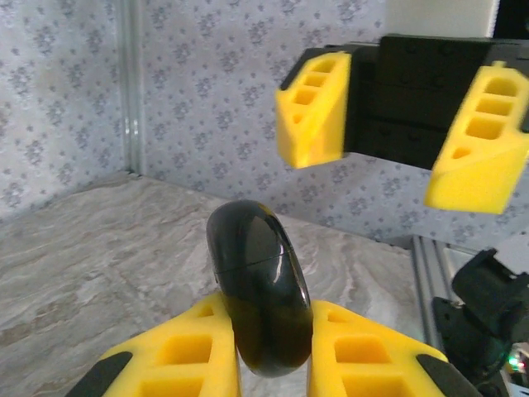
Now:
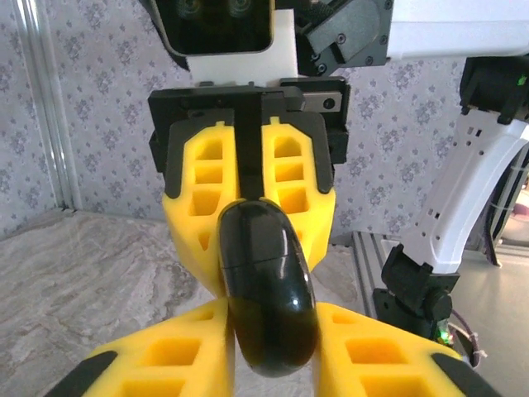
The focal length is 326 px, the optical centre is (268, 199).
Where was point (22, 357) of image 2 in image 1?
[86, 300]
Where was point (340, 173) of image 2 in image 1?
[409, 171]
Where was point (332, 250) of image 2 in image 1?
[390, 250]
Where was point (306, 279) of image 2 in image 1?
on the gripper
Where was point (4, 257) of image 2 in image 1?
[76, 208]
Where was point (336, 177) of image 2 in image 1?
[404, 175]
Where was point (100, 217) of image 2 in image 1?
[162, 184]
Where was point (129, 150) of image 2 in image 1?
[197, 123]
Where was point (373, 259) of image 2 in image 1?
[434, 267]
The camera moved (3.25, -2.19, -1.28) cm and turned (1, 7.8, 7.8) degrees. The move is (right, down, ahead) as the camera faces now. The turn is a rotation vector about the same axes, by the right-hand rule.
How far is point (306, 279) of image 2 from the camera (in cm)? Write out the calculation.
Same point in image 1: it moves with the camera, so can't triangulate
Depth ≈ 7.5 cm
